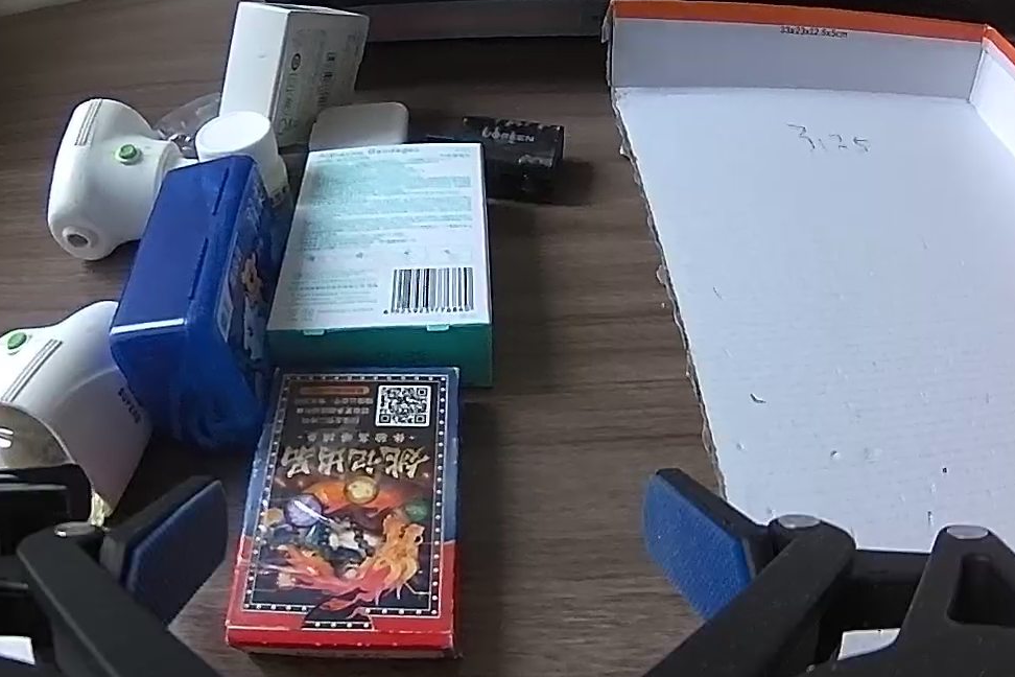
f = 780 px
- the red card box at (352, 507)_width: 5.7 cm
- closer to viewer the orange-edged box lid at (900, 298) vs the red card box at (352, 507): the red card box
